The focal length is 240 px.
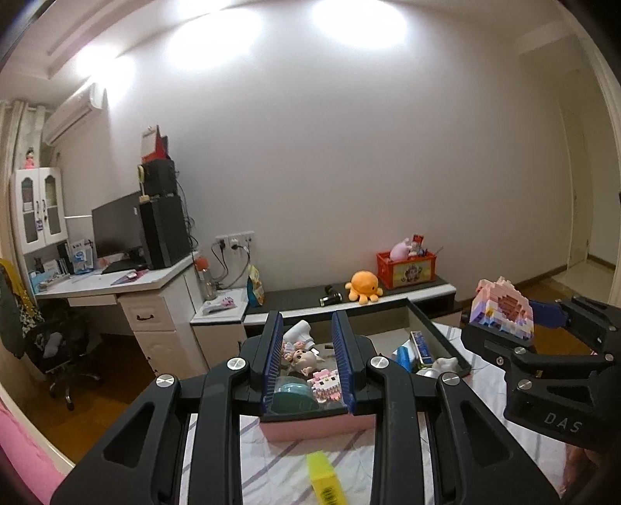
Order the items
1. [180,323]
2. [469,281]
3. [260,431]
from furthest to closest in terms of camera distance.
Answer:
[469,281]
[180,323]
[260,431]

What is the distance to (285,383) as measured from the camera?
27.9 centimetres

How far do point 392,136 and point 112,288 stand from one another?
1785 mm

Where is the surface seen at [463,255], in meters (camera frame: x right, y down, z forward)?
(1.177, -0.005, 1.486)

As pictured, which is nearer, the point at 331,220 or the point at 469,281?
the point at 331,220

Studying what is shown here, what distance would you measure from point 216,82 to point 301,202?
38.54 inches

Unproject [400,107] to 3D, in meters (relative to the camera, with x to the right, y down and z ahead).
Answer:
(0.613, -0.943, 1.227)

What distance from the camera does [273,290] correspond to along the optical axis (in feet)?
4.90

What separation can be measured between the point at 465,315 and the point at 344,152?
142.0 cm

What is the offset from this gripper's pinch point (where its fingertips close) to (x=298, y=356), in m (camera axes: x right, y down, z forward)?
(-0.008, 0.124, 0.226)

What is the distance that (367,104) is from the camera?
122.4cm

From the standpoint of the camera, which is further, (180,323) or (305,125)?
(305,125)

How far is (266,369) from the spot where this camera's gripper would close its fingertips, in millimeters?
55

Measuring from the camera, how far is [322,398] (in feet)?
0.82

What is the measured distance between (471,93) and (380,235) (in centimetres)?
140.2

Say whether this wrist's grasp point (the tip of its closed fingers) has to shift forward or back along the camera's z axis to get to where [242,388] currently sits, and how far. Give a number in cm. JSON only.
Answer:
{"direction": "back", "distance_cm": 5.9}

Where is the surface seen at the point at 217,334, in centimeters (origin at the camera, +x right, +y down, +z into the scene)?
(-44.6, 40.7, 113.7)

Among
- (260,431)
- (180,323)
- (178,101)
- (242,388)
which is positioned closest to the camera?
(242,388)

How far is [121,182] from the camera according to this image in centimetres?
127.6

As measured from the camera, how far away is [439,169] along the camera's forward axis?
133.2cm

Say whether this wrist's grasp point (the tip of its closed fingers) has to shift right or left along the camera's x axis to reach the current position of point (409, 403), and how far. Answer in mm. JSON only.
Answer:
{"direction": "right", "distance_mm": 32}

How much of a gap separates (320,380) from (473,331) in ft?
0.69

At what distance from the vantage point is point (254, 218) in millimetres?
1381

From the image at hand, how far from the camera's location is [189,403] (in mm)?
64

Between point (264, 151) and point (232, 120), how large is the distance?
292 mm

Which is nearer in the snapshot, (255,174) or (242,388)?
(242,388)

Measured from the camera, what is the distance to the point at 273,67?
114.1cm
